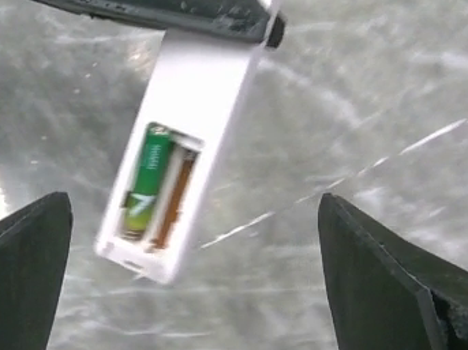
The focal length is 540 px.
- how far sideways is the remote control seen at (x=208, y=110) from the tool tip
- 0.004 metres right
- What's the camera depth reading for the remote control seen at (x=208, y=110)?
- 0.201 metres
